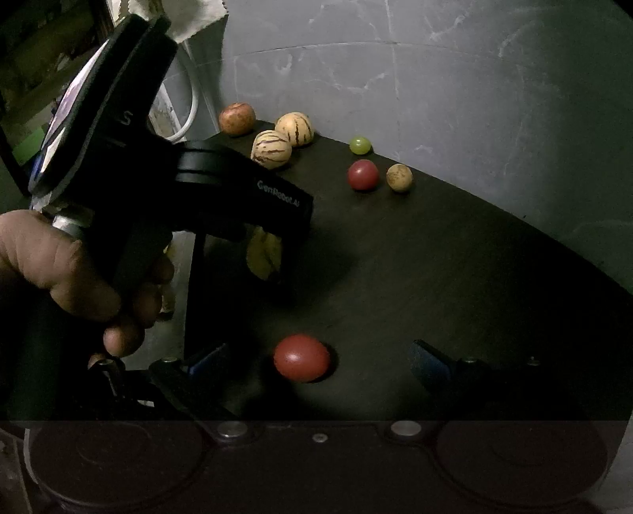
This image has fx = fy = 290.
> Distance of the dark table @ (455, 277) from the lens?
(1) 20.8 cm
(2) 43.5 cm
(1) 20.8 cm
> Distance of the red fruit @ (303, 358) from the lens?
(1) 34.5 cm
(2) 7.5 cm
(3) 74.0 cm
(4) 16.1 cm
(4) 16.1 cm
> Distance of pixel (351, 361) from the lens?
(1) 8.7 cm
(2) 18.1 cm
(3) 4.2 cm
(2) 18.1 cm
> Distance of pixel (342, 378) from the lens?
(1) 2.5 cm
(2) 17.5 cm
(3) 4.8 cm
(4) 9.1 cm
(2) 17.5 cm
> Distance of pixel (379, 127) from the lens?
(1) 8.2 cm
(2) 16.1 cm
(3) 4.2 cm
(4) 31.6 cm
(4) 31.6 cm
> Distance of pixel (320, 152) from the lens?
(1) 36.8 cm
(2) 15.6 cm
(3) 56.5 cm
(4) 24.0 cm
(1) 36.8 cm
